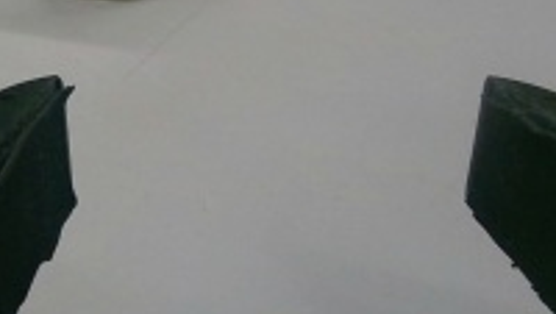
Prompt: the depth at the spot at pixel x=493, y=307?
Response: ~0.173m

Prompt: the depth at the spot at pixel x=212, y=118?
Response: ~0.245m

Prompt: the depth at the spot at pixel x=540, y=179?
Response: ~0.084m

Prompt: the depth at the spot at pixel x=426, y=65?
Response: ~0.270m

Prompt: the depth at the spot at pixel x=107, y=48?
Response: ~0.296m

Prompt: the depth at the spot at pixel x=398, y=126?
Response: ~0.237m

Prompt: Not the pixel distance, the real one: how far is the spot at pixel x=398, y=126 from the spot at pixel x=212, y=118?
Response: ~0.073m

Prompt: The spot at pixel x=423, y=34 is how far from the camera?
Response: ~0.292m

